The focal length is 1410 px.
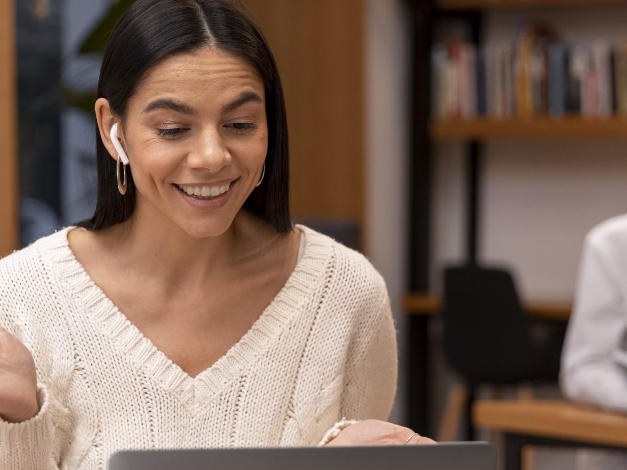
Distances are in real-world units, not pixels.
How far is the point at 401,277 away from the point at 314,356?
4652 mm

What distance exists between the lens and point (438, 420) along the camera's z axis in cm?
634

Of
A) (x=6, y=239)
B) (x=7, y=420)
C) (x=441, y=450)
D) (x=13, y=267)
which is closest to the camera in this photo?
(x=441, y=450)

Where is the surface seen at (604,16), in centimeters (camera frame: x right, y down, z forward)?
(122, -92, 596)

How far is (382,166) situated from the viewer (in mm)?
6208

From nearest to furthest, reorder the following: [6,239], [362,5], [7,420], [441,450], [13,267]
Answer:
1. [441,450]
2. [7,420]
3. [13,267]
4. [6,239]
5. [362,5]

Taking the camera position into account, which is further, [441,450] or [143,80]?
[143,80]

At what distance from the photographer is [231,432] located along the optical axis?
165cm

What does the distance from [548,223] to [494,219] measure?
259mm

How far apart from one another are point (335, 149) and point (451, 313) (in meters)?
1.15

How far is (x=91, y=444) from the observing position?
1.63 metres

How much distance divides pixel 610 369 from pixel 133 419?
154 cm

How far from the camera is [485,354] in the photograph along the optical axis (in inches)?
208

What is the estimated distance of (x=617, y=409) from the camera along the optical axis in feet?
9.21

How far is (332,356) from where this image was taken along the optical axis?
1.75 m

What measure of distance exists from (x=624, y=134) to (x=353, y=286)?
13.0 ft

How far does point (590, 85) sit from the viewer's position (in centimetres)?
568

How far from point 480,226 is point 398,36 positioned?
917mm

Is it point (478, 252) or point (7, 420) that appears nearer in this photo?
point (7, 420)

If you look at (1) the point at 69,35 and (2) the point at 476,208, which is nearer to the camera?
(1) the point at 69,35

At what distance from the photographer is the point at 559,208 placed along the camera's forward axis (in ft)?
20.1

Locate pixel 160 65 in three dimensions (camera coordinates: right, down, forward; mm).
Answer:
(-171, -190, 1596)

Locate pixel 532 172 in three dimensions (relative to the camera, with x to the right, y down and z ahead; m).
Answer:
(0.96, -0.27, 6.18)
